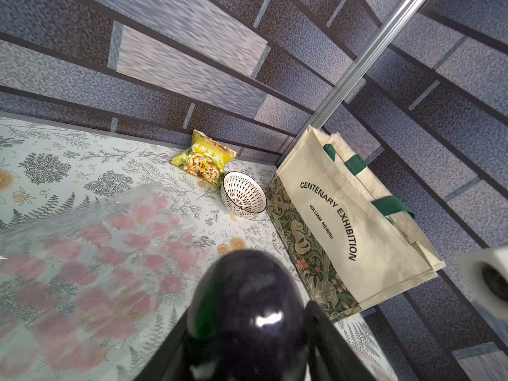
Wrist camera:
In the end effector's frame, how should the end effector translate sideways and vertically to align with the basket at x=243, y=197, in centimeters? left: 1.5cm, down: 16.9cm
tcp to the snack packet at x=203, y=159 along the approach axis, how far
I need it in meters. 0.410m
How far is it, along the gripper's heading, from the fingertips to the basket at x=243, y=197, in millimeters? 401mm
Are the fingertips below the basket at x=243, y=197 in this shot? yes
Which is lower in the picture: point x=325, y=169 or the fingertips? the fingertips
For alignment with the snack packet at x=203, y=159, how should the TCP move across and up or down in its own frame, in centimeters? left: 10.7cm, down: 7.9cm
